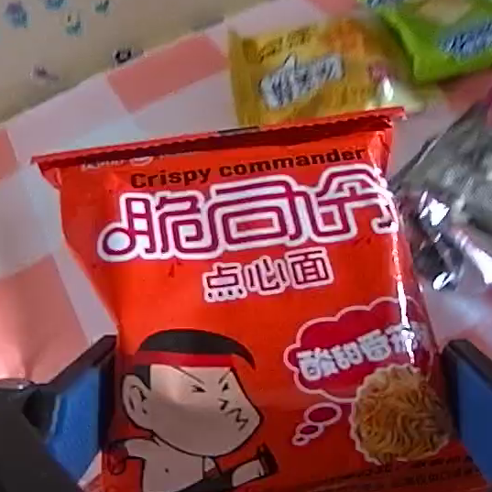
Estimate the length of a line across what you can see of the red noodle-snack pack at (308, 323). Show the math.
True size ≈ 6.3 cm
Opposite edges: (114, 360), (422, 302)
Apparent size = sqrt((422 - 114)^2 + (360 - 302)^2) = 313 px
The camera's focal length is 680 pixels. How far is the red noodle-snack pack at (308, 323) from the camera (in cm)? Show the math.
Distance from the camera = focal length * true size / apparent size = 680 * 6.3 / 313 = 13.7 cm
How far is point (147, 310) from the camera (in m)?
0.13
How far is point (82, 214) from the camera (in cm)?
14.4
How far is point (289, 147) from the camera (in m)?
0.15
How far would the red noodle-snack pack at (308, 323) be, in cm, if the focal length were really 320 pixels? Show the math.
Distance from the camera = focal length * true size / apparent size = 320 * 6.3 / 313 = 6.4 cm
